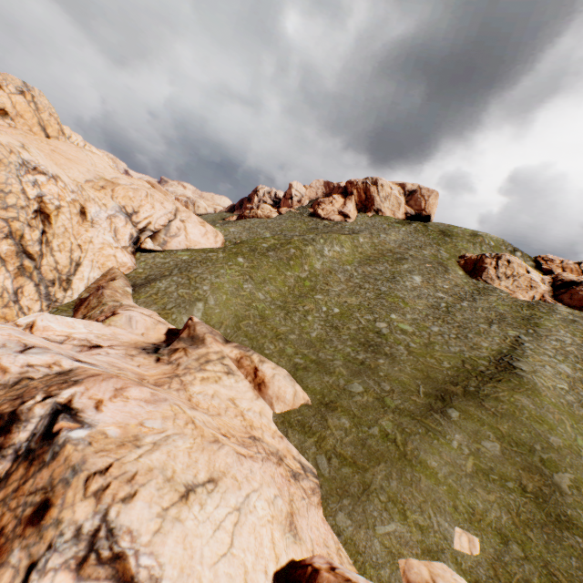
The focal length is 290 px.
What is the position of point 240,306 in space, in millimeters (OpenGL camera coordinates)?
(-5480, -1629, -31594)

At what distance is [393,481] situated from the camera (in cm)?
1448

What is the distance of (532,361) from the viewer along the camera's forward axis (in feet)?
88.4

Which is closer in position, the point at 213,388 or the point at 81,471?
the point at 81,471

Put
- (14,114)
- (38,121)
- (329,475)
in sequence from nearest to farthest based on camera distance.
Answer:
(329,475) → (14,114) → (38,121)

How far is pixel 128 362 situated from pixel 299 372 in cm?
1247

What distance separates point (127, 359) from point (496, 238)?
83662 mm

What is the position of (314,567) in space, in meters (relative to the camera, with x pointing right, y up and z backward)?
(0.62, -7.34, -7.74)

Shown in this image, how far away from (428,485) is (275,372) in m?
10.6

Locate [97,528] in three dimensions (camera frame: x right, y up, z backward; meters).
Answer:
(-4.47, -5.45, -6.70)

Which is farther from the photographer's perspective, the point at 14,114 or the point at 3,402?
the point at 14,114

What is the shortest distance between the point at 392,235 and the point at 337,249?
22343mm

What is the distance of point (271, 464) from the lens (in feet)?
40.9

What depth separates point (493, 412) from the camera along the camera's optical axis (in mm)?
20062

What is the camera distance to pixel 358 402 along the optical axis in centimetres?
2047

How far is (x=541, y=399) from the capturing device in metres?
21.5

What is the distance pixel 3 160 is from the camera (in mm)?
21375

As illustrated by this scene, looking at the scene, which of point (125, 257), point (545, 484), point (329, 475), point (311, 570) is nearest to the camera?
point (311, 570)

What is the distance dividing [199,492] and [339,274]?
3931 cm

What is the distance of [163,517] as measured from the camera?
287 inches

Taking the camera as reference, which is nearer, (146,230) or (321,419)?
(321,419)

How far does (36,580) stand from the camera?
19.9 feet

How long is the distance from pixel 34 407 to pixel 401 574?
14.0 m
